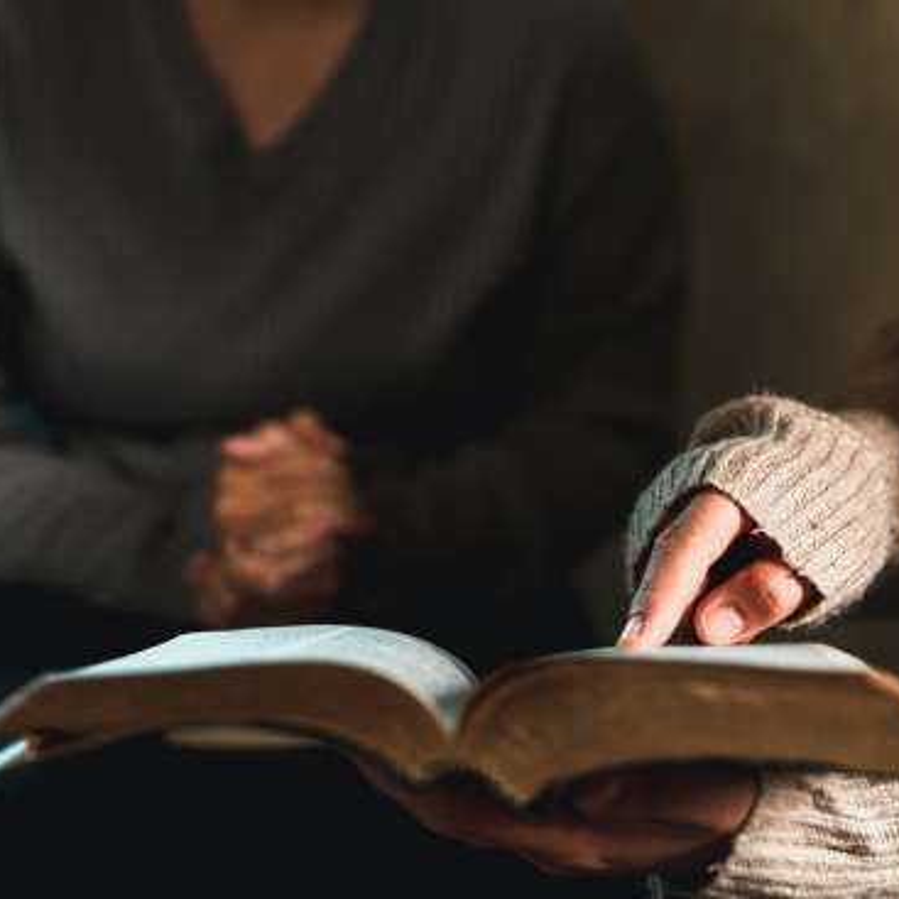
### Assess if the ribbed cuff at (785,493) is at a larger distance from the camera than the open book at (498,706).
Yes

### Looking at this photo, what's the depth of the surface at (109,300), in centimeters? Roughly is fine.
143

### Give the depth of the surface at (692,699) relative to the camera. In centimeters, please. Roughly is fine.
79

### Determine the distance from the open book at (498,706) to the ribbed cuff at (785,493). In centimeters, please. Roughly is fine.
19

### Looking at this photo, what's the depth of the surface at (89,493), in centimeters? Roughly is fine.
141

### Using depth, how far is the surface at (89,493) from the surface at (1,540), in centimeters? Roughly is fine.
5

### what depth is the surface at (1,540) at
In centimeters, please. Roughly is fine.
140

